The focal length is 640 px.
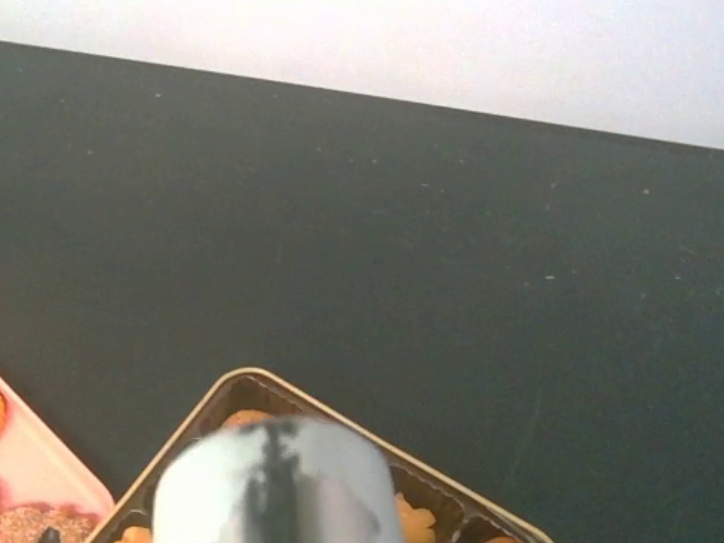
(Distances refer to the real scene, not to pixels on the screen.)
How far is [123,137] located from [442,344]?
314 millimetres

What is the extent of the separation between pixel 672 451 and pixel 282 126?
36.8 centimetres

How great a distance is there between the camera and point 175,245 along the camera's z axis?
448 millimetres

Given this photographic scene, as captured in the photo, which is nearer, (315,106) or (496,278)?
(496,278)

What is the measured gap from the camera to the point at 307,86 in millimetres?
594

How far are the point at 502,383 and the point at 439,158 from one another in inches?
8.32

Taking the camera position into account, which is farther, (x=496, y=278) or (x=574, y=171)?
(x=574, y=171)

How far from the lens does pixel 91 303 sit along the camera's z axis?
40.7 centimetres

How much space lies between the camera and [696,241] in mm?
515

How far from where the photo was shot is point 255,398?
1.126 feet

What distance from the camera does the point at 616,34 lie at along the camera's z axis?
0.543 metres

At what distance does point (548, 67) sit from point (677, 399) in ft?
0.968

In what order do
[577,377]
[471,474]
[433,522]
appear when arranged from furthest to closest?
1. [577,377]
2. [471,474]
3. [433,522]

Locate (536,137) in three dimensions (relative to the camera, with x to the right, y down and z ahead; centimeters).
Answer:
(14.8, -11.7, 58.0)

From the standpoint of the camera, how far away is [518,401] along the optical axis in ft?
1.329

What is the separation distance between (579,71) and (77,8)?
46.1cm

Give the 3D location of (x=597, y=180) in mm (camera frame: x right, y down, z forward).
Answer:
(187, -74, 550)

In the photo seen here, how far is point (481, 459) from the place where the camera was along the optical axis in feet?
1.240

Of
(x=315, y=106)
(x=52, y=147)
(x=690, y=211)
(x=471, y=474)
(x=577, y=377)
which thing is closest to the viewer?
(x=471, y=474)

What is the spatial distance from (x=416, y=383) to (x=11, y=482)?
0.781 feet

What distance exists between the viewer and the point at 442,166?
1.771 ft

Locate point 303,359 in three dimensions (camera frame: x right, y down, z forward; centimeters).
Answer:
(-3.8, 5.5, 40.3)

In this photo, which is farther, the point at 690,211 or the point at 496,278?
the point at 690,211
